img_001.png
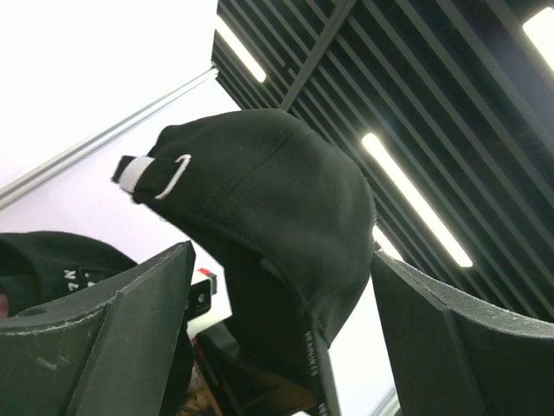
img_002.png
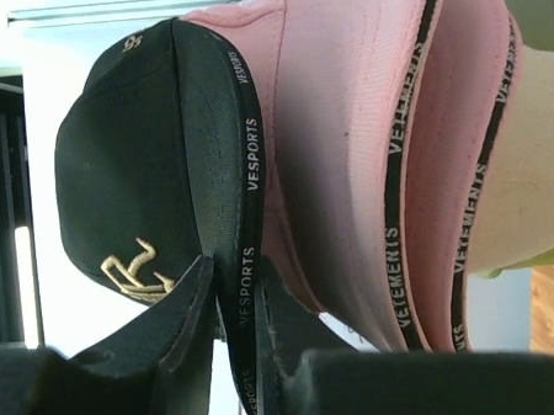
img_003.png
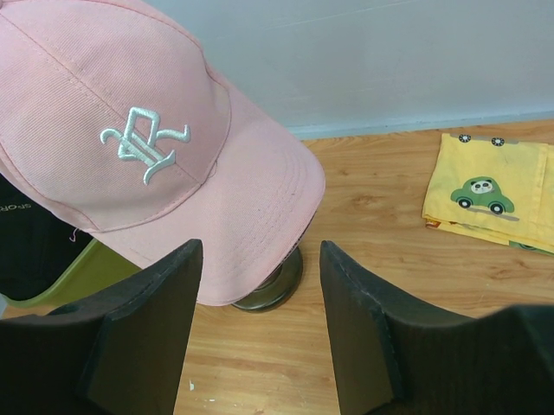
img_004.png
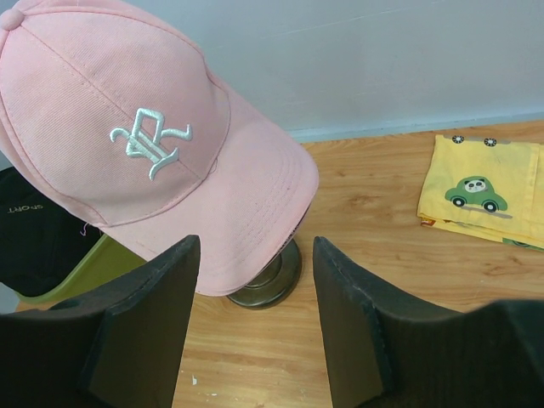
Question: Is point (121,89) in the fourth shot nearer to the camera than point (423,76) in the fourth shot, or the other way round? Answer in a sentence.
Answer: Between point (423,76) in the fourth shot and point (121,89) in the fourth shot, the one that comes first in depth is point (121,89) in the fourth shot.

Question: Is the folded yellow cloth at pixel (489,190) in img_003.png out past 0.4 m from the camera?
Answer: yes

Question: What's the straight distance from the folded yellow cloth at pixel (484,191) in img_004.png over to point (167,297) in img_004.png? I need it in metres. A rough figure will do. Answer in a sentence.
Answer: The direct distance between the folded yellow cloth at pixel (484,191) in img_004.png and point (167,297) in img_004.png works out to 0.6 m.

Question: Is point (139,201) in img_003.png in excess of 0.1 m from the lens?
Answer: yes

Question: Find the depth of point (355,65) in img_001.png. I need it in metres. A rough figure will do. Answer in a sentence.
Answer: Point (355,65) in img_001.png lies at roughly 2.1 m from the camera.

